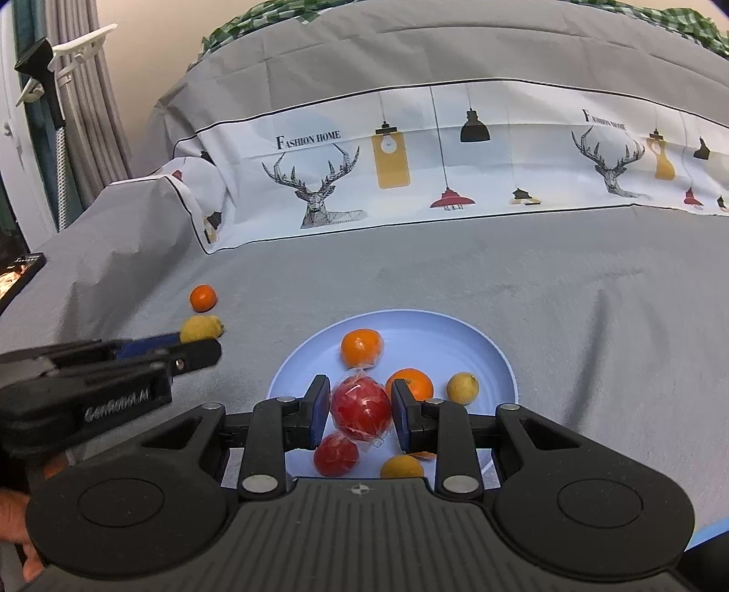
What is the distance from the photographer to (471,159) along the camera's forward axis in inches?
23.08

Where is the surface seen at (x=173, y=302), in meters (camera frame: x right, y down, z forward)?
(-0.289, -0.005, 0.469)

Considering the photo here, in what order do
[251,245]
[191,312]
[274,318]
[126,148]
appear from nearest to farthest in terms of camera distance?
[274,318], [191,312], [251,245], [126,148]

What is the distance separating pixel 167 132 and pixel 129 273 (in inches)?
18.70

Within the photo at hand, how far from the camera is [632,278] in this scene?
1.109 ft

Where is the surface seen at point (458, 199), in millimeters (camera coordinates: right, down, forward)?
(175, -194, 584)

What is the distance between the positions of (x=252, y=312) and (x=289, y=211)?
30.2 centimetres

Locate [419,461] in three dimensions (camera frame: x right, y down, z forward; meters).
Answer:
(0.040, 0.110, 0.221)

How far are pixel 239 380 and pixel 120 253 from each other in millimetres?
253

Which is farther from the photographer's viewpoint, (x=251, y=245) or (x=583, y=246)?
(x=251, y=245)

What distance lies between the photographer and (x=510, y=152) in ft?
1.846

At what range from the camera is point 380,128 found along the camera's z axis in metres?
0.591

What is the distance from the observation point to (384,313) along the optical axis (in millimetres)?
336

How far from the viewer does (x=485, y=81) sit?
0.508 meters

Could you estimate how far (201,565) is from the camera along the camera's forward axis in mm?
34

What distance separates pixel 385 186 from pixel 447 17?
38.6cm

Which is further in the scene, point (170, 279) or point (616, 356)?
point (170, 279)

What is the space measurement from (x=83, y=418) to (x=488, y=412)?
0.258 meters

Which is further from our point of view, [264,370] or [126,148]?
[126,148]

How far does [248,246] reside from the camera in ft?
1.905

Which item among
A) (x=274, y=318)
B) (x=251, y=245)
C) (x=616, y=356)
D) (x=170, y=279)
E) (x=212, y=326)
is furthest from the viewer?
(x=251, y=245)

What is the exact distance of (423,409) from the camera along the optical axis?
0.338ft

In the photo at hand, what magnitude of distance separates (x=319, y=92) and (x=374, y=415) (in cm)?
64.7
